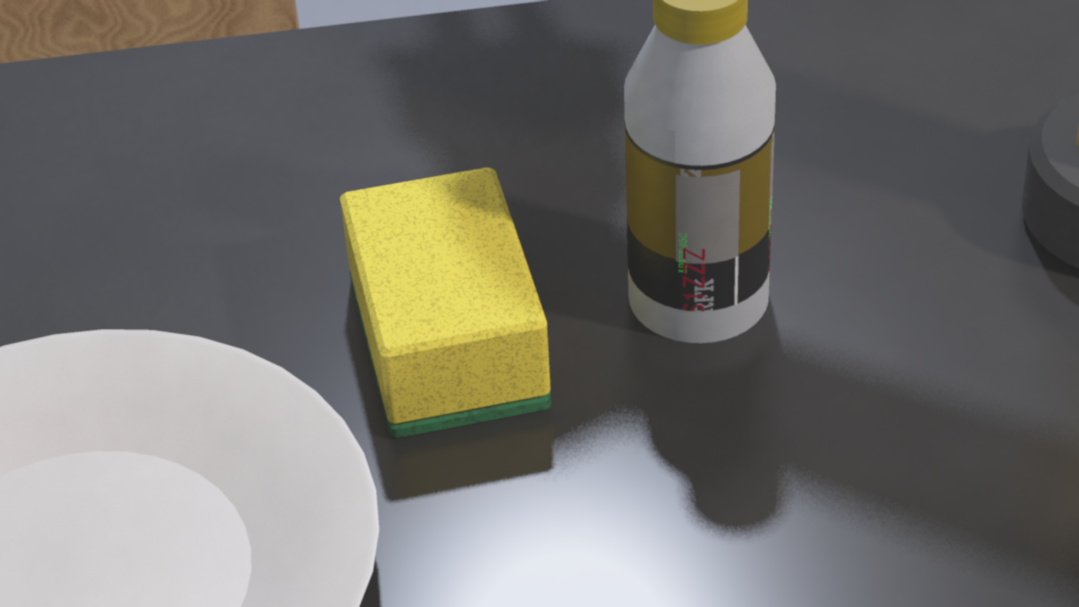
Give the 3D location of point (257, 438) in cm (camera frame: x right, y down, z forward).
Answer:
(-9.3, 4.5, 76.7)

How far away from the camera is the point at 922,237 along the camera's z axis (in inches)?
33.26

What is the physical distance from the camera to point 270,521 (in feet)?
2.448

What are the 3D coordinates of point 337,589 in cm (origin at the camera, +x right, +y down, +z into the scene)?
(-6.1, 8.7, 71.0)

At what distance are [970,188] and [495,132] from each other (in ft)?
0.597

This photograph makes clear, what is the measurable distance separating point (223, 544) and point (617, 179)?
22.3 centimetres

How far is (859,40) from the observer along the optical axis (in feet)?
3.064

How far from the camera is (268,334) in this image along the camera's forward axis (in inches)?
32.34

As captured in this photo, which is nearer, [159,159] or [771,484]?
[771,484]

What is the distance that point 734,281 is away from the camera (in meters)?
0.793

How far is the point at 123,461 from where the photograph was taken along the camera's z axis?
0.773 metres

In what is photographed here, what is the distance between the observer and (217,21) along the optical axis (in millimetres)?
2017

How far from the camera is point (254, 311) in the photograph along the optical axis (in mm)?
831

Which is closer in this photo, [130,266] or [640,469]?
[640,469]

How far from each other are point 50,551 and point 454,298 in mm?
154

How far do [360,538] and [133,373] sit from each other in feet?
0.378

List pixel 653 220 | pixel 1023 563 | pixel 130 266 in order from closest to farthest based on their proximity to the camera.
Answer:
pixel 1023 563, pixel 653 220, pixel 130 266

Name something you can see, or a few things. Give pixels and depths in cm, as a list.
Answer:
- sponge (445, 302): 77.0 cm
